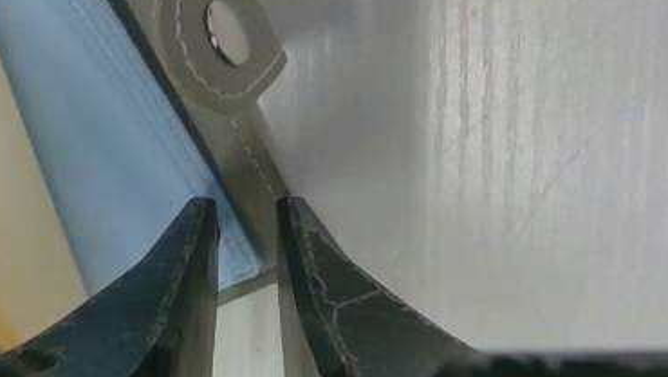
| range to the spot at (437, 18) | 0.149 metres |
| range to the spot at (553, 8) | 0.148 metres |
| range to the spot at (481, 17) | 0.149 metres |
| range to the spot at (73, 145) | 0.147 metres |
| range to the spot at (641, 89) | 0.153 metres |
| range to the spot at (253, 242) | 0.160 metres |
